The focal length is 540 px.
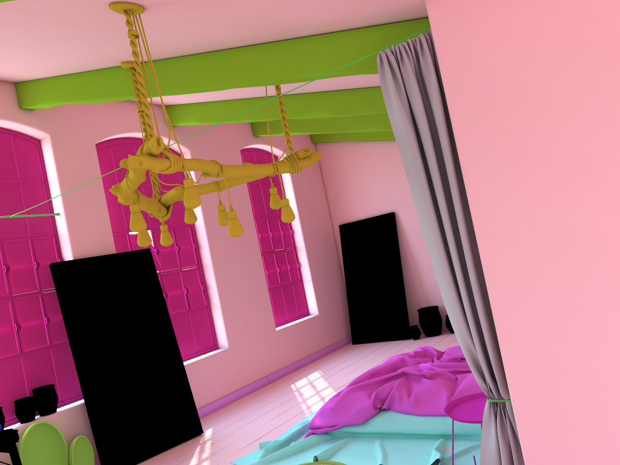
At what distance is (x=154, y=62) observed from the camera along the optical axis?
445 cm

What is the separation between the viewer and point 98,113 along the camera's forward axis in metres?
6.42

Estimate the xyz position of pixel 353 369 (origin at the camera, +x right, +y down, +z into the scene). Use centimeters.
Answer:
(63, 189, 774)

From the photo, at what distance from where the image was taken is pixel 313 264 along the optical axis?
31.3 ft

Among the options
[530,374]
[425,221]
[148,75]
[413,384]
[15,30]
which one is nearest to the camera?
[530,374]

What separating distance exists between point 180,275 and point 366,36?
4761 mm

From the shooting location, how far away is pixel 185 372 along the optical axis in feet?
20.2

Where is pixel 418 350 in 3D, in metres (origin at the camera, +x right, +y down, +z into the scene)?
(1.18, 1.23, 5.87)

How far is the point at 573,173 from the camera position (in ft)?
8.19

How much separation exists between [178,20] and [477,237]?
2.20 meters

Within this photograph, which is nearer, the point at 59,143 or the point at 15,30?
the point at 15,30

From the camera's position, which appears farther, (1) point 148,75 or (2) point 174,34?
(1) point 148,75

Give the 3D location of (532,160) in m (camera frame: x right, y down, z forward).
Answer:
(1.07, -0.38, 2.59)

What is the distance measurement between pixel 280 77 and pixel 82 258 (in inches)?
134

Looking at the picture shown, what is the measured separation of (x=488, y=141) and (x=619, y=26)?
0.72 m

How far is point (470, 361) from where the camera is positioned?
9.70 ft

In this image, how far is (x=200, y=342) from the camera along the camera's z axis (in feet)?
24.1

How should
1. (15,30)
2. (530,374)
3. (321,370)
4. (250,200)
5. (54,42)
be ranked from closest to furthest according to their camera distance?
(530,374) < (15,30) < (54,42) < (321,370) < (250,200)

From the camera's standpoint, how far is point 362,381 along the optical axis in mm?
5381

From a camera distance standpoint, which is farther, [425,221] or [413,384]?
[413,384]

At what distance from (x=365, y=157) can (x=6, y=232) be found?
6.11 meters

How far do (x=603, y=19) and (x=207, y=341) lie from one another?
6.23 metres

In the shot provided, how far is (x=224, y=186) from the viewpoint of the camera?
425 cm
